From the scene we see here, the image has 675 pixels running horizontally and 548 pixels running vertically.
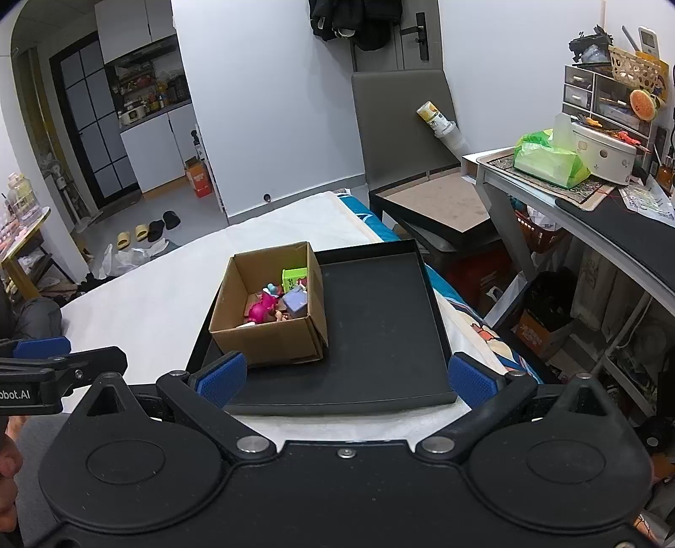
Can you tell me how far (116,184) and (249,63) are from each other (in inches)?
97.28

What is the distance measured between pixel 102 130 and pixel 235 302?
11.067ft

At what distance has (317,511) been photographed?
0.040m

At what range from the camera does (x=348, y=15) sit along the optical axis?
1.022m

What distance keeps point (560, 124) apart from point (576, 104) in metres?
0.268

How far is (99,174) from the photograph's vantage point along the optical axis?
2.539 meters

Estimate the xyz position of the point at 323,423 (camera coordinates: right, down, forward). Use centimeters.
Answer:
(-3.2, 20.1, 40.6)

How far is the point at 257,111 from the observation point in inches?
59.34

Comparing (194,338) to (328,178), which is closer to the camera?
(194,338)

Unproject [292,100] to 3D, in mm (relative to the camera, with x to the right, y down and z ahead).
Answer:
(-304, -1005, 1545)

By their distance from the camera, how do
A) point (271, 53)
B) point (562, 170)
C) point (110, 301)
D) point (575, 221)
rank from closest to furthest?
1. point (575, 221)
2. point (562, 170)
3. point (110, 301)
4. point (271, 53)

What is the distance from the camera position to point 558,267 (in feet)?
2.672

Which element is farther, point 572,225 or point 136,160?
point 136,160

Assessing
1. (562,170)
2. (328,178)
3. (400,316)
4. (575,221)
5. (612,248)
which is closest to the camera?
(612,248)

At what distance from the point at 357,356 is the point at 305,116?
1.580m

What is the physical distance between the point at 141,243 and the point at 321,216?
1.743 meters

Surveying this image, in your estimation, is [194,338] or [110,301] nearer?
[194,338]

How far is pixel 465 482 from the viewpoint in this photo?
0.045m

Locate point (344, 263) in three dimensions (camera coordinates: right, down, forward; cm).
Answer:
(-0.4, -3.5, 66.4)

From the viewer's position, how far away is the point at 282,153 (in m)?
1.712

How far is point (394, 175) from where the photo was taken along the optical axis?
1010mm

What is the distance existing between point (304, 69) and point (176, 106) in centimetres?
154.8

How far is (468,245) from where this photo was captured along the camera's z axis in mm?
691
